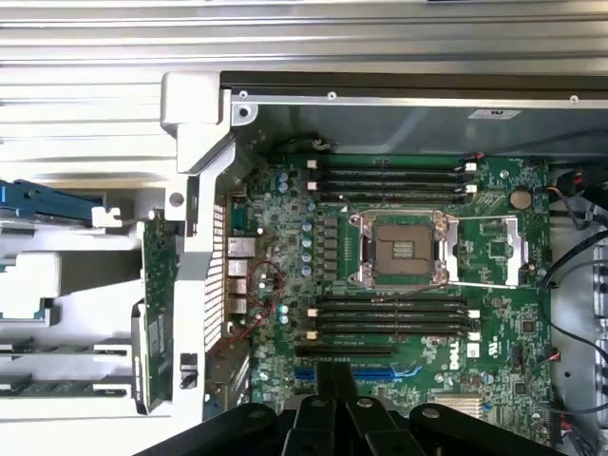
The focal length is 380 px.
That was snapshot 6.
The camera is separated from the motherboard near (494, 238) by 35.8 cm.
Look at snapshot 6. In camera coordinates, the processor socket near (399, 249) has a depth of 35.6 cm.
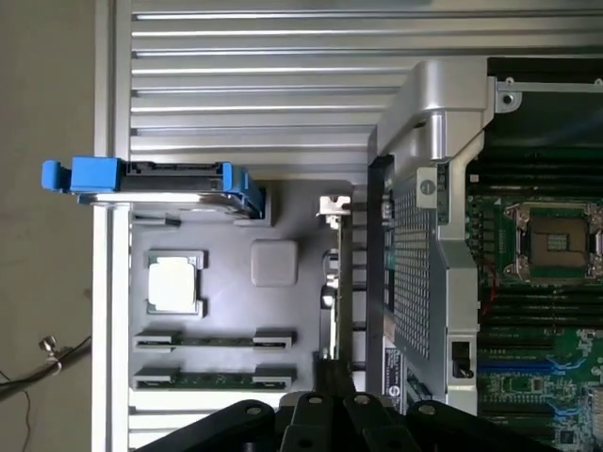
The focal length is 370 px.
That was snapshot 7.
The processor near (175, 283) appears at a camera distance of 35.0 cm.
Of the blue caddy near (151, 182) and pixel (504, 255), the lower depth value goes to the blue caddy near (151, 182).
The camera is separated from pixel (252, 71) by 38.1 cm.
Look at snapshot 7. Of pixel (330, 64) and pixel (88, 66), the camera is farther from pixel (88, 66).
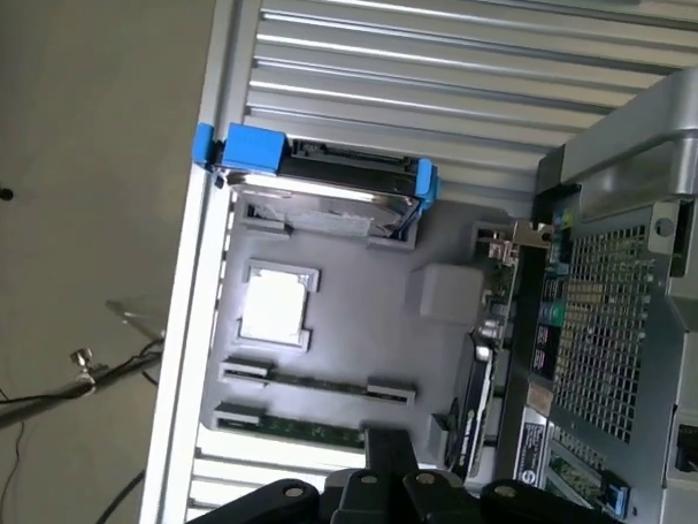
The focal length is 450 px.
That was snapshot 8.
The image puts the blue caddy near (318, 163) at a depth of 21.2 cm.
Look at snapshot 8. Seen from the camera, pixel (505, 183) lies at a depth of 36.8 cm.
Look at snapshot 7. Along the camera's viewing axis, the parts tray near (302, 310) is 36.1 cm out.
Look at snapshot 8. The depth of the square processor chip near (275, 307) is 34.4 cm.
